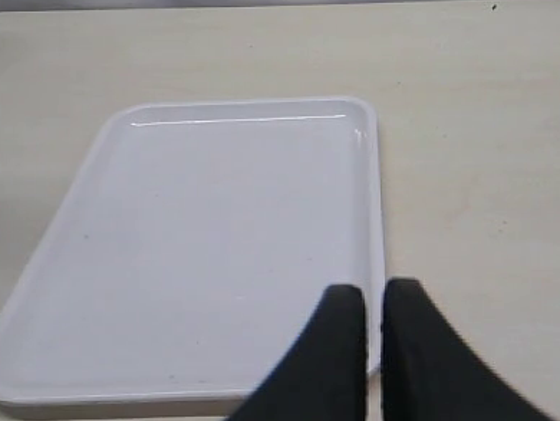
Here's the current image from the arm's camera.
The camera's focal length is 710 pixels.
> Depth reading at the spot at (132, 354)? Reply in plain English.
I'd say 367 mm.
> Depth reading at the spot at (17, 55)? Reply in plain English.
I'd say 668 mm.
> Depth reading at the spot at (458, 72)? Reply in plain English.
I'd say 581 mm.
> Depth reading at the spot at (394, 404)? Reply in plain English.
I'd say 99 mm.
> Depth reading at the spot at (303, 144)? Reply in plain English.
I'd say 506 mm.
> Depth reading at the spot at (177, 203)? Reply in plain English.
I'd say 463 mm.
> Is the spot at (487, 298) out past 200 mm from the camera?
Yep
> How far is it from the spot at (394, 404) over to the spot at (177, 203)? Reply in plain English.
Around 375 mm, point to point.
